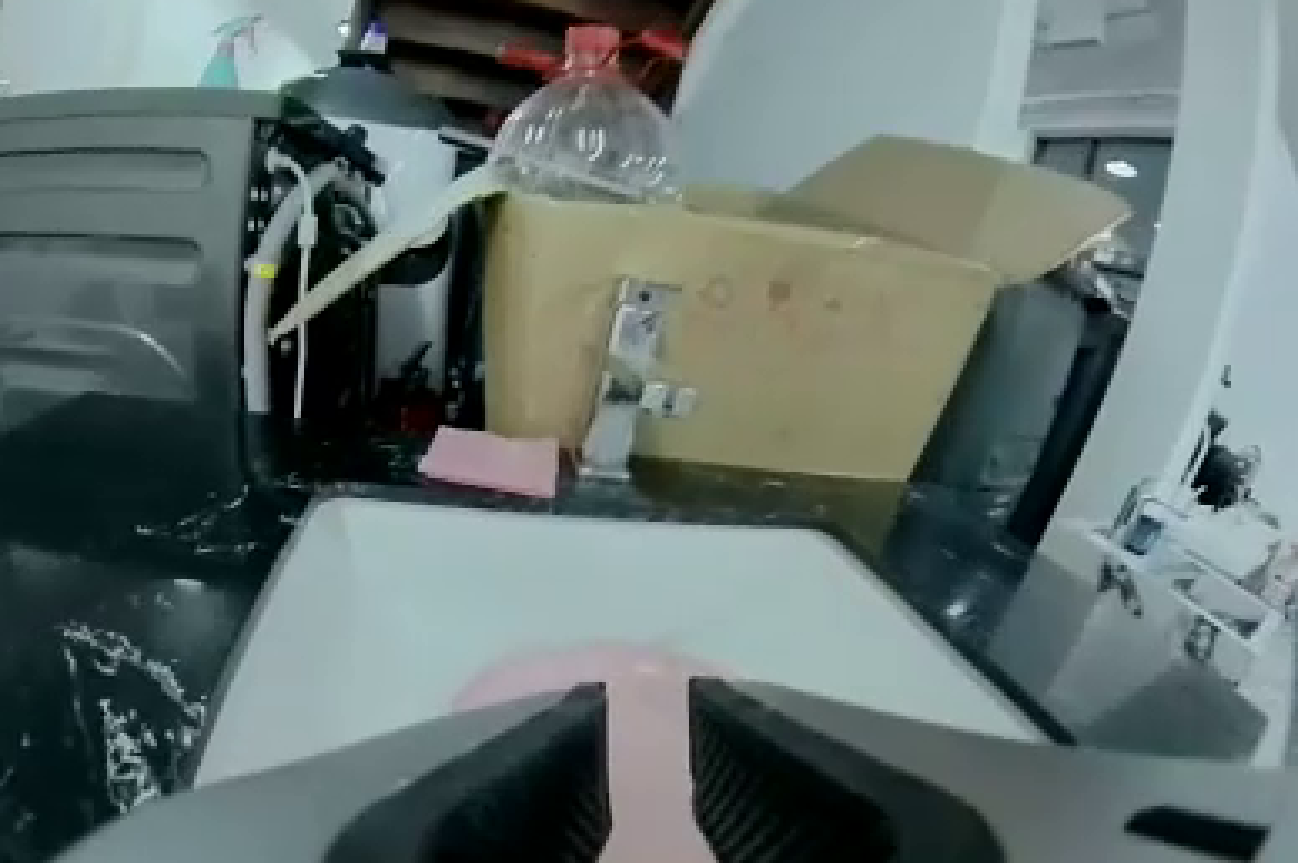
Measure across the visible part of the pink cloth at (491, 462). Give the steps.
True size ≈ 10.8 cm
Edge pixels: (427, 454), (557, 471)
Size in the image = √((557 − 427)² + (471 − 454)²) = 131 px
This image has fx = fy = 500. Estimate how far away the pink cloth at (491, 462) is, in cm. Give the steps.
Distance from the camera = focal length × true size / size in the image = 500 × 10.8 / 131 = 41.2 cm
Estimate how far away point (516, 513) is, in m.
0.382
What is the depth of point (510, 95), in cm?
199.4
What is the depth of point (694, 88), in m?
1.914
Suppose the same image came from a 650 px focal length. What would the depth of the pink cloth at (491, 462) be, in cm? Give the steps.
Distance from the camera = focal length × true size / size in the image = 650 × 10.8 / 131 = 53.6 cm
